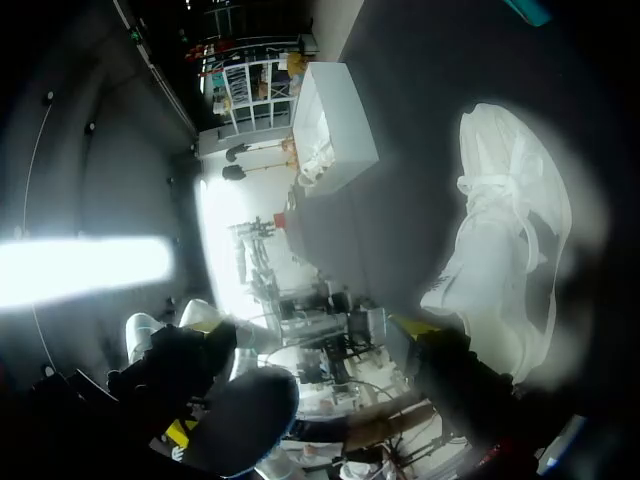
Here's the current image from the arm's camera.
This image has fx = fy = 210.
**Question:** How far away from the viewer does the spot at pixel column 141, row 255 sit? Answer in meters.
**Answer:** about 2.426 m

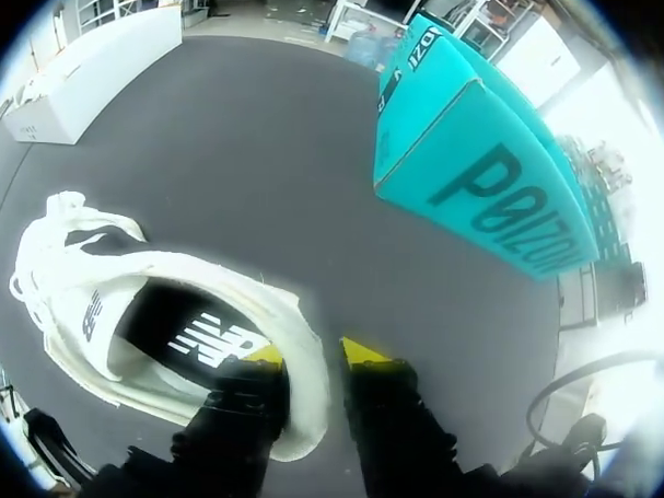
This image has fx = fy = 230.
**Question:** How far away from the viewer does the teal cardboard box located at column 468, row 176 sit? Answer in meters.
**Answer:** about 0.170 m

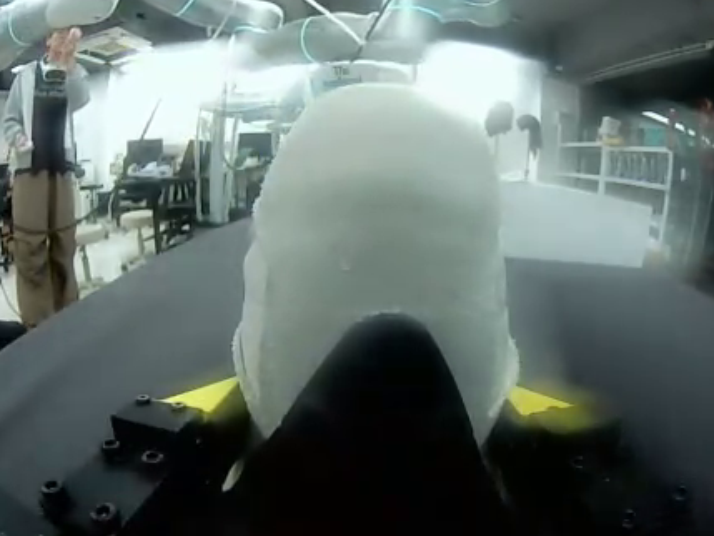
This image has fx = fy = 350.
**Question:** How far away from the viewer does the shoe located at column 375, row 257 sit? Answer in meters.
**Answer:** about 0.079 m

